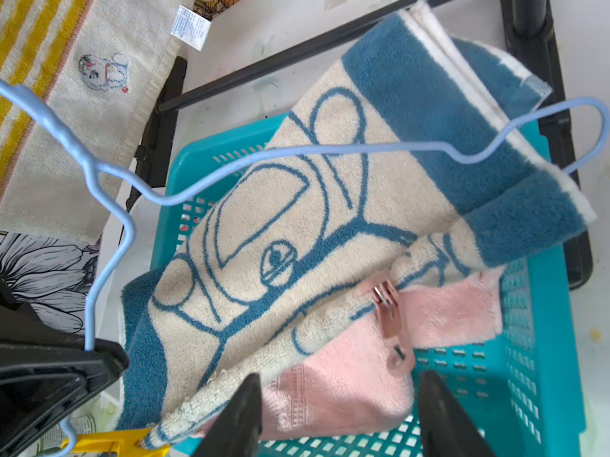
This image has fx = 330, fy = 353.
**Question:** If the gripper needs to retreat from the yellow clothespin at (116, 448), does it go right or left from the camera's viewpoint?
**Answer:** right

**Question:** To blur out the yellow clothespin at (116, 448) for privacy, which half of the image should I blur, left or right?
**Answer:** left

